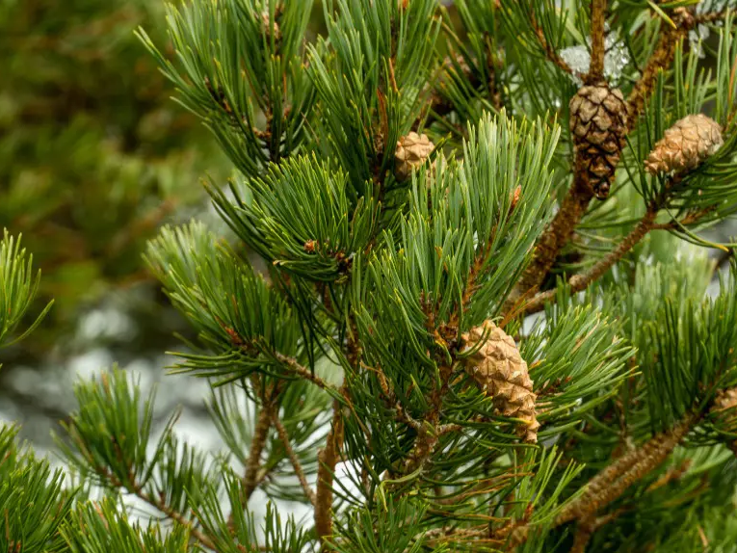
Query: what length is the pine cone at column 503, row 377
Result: 4.7 centimeters
